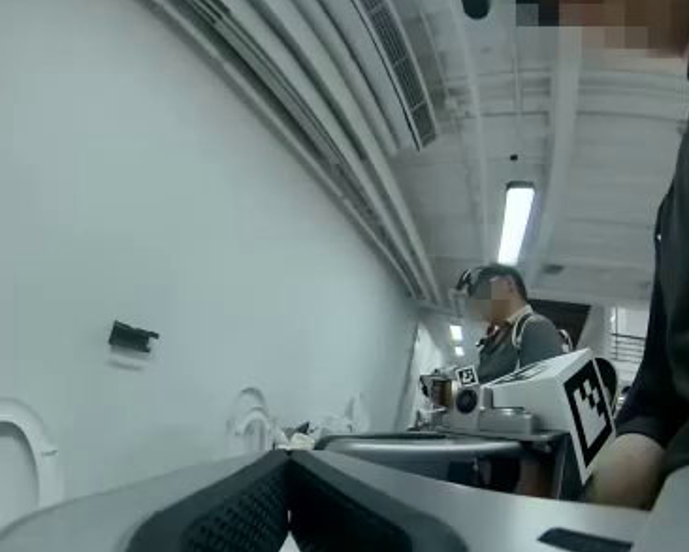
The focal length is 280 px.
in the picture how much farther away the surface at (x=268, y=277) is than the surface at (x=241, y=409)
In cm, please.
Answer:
54
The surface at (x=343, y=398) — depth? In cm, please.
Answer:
263
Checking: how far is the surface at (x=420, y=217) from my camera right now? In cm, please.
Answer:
300
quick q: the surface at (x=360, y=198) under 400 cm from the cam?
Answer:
yep
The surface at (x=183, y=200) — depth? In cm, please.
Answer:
116
